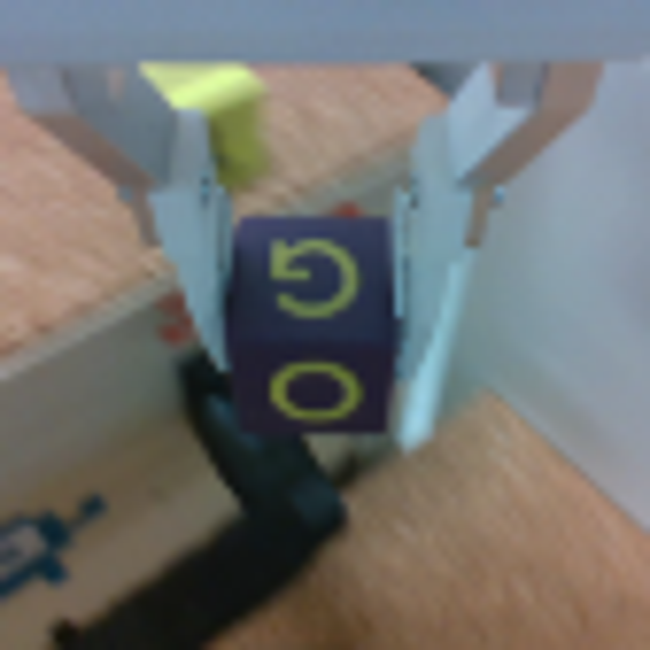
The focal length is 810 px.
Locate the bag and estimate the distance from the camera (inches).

I don't see any bag in this image.

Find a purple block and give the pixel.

(321, 282)

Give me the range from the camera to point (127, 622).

10.1 in

